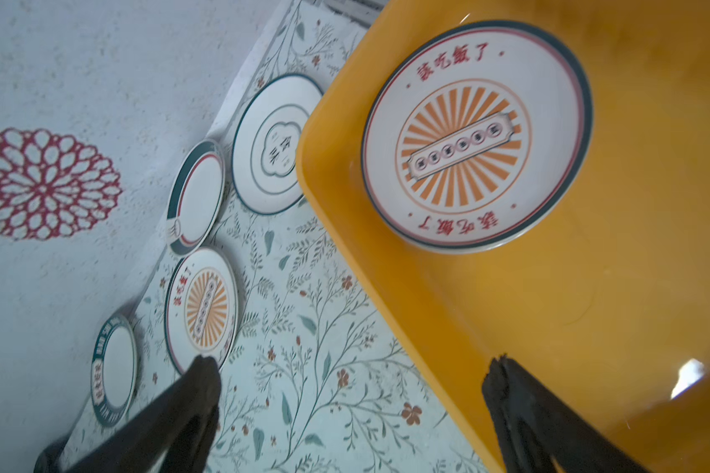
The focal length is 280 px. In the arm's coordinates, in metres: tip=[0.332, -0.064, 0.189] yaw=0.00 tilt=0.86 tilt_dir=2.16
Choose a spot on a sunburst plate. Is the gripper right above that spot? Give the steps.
Sunburst plate: pixel (475, 136)
Going straight down, the gripper lands at: (464, 319)
Offset right in the image ≈ 0.025 m
Offset up in the image ≈ 0.135 m
Image right, in the arm's axes = (cos(yaw), sin(yaw)) = (cos(0.00), sin(0.00)) = (1.000, 0.000)
Image up, in the arm's axes = (-sin(yaw), cos(yaw)) = (0.000, 1.000)
Move = offset right × image right + offset up × image up = 0.025 × (1.000, 0.000) + 0.135 × (0.000, 1.000) = (0.025, 0.135) m
New position = tip + move = (0.332, -0.064) + (0.025, 0.135) = (0.357, 0.071) m
Length of the move = √(0.025² + 0.135²) = 0.137 m
Lined up (within 0.02 m)? 0.137 ≥ 0.02, so no
